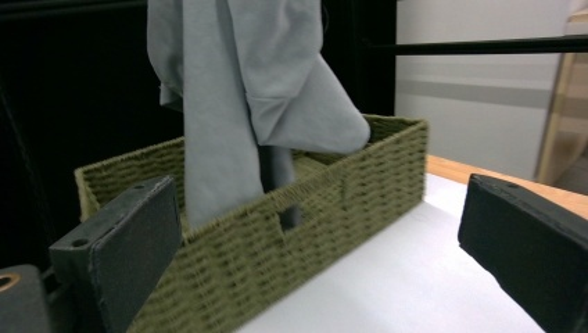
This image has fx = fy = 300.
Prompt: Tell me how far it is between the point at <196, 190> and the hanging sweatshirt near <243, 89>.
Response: 9.1 centimetres

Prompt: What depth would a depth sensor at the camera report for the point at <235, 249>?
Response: 25.7 centimetres

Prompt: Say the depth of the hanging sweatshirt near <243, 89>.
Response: 24.6 centimetres

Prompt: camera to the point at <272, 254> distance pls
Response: 28.3 centimetres

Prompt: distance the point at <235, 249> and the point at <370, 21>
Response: 135.9 centimetres

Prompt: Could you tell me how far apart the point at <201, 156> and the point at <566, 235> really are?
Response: 22.4 centimetres

